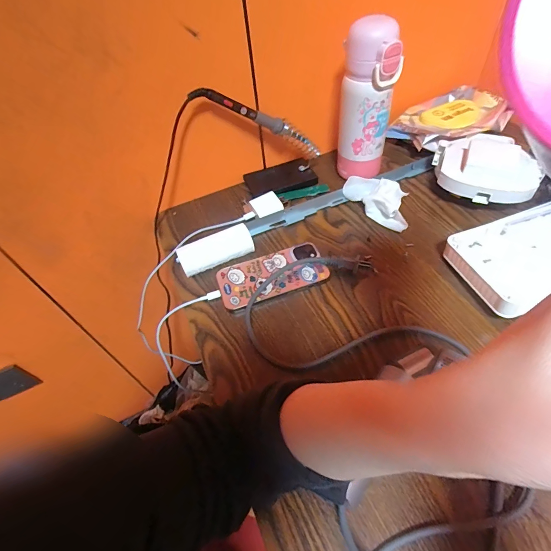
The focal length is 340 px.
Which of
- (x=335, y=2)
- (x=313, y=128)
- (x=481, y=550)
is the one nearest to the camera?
(x=481, y=550)

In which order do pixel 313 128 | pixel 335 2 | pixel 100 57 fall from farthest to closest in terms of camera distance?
1. pixel 313 128
2. pixel 335 2
3. pixel 100 57

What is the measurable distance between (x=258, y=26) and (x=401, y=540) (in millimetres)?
583

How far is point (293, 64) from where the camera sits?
49.9cm

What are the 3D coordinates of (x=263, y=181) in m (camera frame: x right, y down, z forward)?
(-0.022, -0.165, 0.589)

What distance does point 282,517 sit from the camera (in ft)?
0.970

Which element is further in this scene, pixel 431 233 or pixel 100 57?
pixel 431 233

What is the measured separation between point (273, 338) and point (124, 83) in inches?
14.71

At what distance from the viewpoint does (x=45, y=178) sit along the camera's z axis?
1.374 ft

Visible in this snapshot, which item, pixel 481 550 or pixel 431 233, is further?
pixel 431 233

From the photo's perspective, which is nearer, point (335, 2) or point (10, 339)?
point (335, 2)

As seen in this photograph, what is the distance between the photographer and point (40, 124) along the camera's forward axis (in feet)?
1.182

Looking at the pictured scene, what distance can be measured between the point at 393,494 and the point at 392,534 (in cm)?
3.0

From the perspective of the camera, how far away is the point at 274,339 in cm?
39.8

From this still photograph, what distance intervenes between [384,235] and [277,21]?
1.068ft

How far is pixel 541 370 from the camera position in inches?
4.00

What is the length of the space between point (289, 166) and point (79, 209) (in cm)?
34.9

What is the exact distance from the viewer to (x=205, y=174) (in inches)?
22.34

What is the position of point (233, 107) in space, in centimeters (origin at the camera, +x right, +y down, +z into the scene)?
(-5.7, -23.0, 45.8)

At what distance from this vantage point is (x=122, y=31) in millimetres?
368

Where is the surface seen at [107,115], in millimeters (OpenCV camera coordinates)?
(-225, -214, 449)

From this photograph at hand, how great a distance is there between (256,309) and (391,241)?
0.219 metres

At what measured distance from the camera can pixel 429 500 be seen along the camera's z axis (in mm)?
295
